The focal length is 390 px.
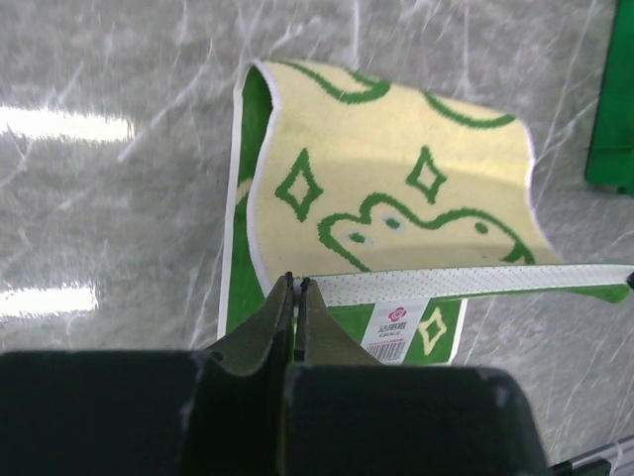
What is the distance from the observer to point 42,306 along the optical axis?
238 millimetres

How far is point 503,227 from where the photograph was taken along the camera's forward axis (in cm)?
32.0

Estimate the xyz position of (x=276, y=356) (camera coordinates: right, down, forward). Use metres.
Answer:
(-0.008, 0.023, 0.078)

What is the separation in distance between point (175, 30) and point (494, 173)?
0.275 metres

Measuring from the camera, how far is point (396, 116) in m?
0.296

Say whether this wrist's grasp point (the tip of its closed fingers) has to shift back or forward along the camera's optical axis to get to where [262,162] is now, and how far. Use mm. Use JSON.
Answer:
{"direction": "forward", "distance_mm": 101}

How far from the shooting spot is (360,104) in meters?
0.281

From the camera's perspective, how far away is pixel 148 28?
23.2cm

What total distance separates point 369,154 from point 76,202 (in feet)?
0.649

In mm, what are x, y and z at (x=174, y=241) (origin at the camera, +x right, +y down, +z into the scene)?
(-96, 1, 263)

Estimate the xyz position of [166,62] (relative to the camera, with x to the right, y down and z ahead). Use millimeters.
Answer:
(-93, -111, 240)

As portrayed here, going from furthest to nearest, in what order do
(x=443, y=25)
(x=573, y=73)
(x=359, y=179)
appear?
(x=573, y=73)
(x=443, y=25)
(x=359, y=179)

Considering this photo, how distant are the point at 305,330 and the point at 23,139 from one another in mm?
221

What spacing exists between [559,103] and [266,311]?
417 millimetres

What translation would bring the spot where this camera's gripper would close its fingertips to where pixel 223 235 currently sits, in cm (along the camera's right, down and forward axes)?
(-6.0, -2.1, 12.6)

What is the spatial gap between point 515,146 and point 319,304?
0.316m

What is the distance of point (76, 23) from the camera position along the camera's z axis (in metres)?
0.218

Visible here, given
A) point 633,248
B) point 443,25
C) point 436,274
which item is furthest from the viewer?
point 633,248

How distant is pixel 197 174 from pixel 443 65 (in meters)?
0.222

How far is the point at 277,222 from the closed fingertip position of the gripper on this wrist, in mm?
93

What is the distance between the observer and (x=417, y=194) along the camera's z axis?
30.4 centimetres

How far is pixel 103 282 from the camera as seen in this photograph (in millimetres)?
250

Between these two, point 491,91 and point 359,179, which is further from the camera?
point 491,91

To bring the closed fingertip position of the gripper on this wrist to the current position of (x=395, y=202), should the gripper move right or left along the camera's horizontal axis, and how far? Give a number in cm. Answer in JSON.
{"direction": "right", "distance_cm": 6.7}

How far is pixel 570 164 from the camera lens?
0.415m

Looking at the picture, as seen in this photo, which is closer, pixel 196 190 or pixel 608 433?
pixel 196 190

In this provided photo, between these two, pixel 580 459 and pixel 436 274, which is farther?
pixel 580 459
